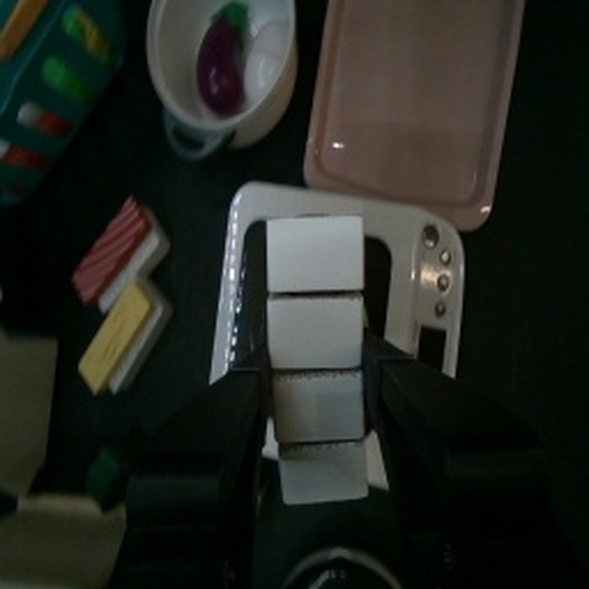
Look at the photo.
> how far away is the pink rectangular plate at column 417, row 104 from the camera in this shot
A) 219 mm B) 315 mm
B
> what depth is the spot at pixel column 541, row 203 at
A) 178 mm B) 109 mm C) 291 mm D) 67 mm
C
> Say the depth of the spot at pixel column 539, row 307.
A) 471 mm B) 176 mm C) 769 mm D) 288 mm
D
